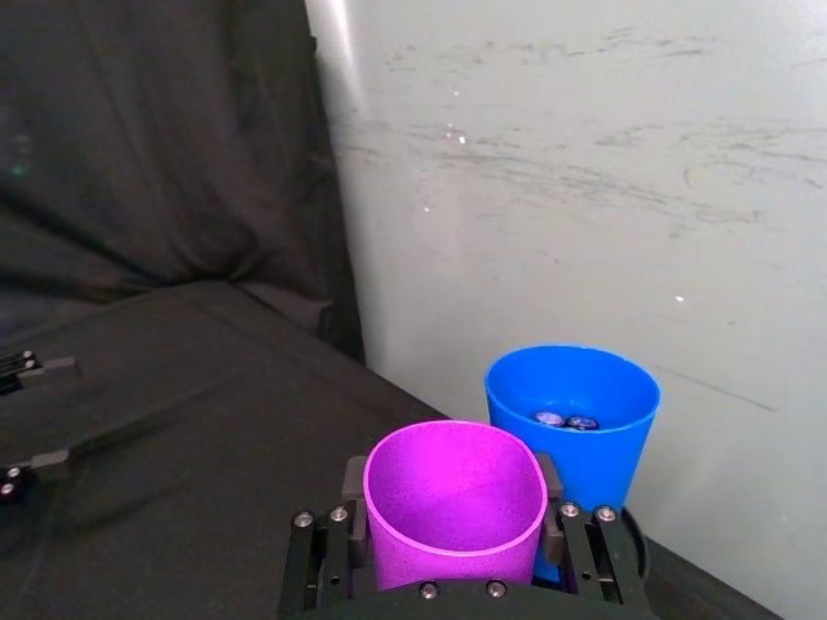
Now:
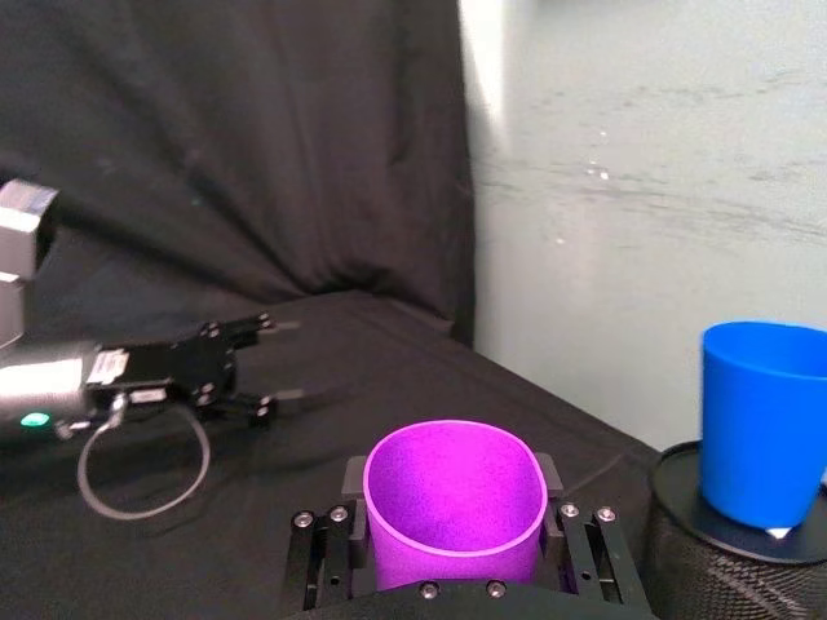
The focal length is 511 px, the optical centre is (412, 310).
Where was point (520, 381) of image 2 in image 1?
[372, 379]
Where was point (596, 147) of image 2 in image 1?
[451, 109]
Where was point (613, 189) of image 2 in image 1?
[471, 153]
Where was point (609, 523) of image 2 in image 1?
on the gripper
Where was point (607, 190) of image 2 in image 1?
[466, 155]
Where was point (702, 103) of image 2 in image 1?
[547, 62]
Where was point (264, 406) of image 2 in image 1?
[11, 480]
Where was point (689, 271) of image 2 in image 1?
[548, 240]
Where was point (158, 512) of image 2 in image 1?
out of view
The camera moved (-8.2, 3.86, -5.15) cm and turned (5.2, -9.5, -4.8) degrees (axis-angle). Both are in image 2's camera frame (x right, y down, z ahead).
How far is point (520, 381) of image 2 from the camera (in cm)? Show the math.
In image 1: (372, 379)
Lens distortion: small
Corrected for the turn = (372, 379) rotated by (-5.2, 9.5, 4.8) degrees = (449, 427)
Shift in x = 449 - 520 = -71 px
Pixels from centre = 449 - 412 = 37 px
Depth = (focal length × move right - pixels from centre × move ahead) / shift = (511 × (-8.2) - 37 × (-5.15)) / (-71) = (-4190.2 - (-190.55)) / (-71) = -3999.65 / (-71) = 56.3 cm
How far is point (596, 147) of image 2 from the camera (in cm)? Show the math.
In image 1: (451, 109)
Lens distortion: small
Corrected for the turn = (451, 109) rotated by (-5.2, 9.5, 4.8) degrees = (550, 163)
Shift in x = 550 - 596 = -46 px
Pixels from centre = 550 - 412 = 138 px
Depth = (focal length × move right - pixels from centre × move ahead) / shift = (511 × (-8.2) - 138 × (-5.15)) / (-46) = (-4190.2 - (-710.7)) / (-46) = -3479.5 / (-46) = 75.6 cm
